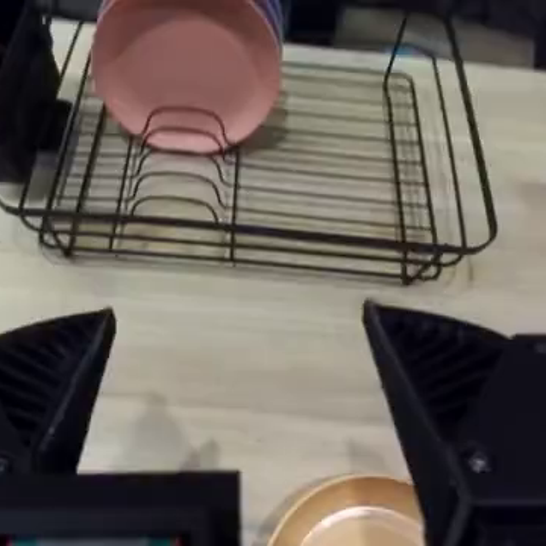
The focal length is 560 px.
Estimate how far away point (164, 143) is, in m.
0.570
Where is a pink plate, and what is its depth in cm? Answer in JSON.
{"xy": [185, 52], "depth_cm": 52.2}
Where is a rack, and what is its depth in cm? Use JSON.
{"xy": [340, 196], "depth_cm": 56.6}
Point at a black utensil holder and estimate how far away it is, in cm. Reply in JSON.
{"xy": [0, 129], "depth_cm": 45.0}
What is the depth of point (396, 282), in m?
0.521
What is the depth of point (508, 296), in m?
0.521
